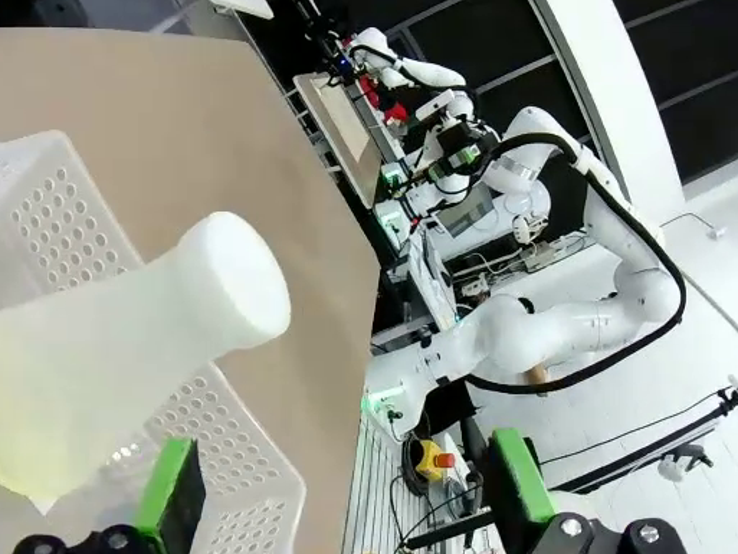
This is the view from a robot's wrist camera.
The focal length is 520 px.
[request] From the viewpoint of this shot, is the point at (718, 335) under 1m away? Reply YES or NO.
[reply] NO.
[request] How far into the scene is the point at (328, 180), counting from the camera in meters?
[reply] Depth: 1.12m.
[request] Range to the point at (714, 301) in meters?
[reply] Roughly 3.31m from the viewpoint.
